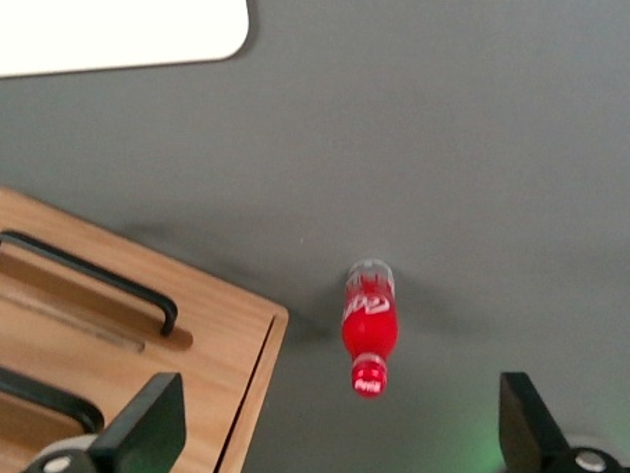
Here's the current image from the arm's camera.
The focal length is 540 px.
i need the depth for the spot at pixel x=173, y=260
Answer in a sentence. The distance from the camera to the spot at pixel x=173, y=260 is 60.2 cm.
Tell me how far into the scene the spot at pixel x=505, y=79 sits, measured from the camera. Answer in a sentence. The spot at pixel x=505, y=79 is at a depth of 50.5 cm.
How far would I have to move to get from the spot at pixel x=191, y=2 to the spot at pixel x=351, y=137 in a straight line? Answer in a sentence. A string stretched from the spot at pixel x=191, y=2 to the spot at pixel x=351, y=137 would measure 19.8 cm.
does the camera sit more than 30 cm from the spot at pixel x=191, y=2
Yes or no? Yes
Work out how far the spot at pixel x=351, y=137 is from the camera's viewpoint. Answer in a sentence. From where the picture was taken, the spot at pixel x=351, y=137 is about 54.0 cm away.
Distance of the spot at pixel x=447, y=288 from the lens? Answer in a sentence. The spot at pixel x=447, y=288 sits 59.6 cm from the camera.
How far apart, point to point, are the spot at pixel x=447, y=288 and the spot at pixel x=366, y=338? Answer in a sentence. The distance separating the spot at pixel x=447, y=288 and the spot at pixel x=366, y=338 is roughly 16.5 cm.
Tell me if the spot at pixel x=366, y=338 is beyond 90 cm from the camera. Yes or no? No
